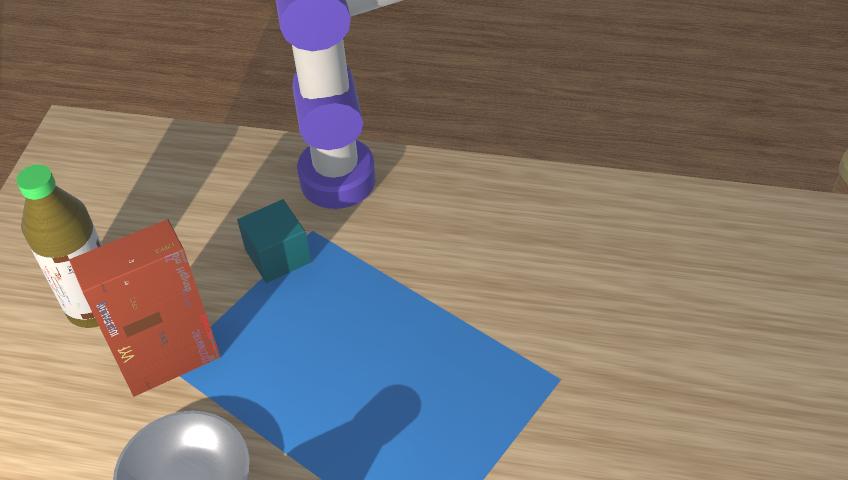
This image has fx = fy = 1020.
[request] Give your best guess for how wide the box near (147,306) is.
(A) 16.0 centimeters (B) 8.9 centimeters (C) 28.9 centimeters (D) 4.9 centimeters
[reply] B
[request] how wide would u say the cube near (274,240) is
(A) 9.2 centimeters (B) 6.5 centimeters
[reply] B
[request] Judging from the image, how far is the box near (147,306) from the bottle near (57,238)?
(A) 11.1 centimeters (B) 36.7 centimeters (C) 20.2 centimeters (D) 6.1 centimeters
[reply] A
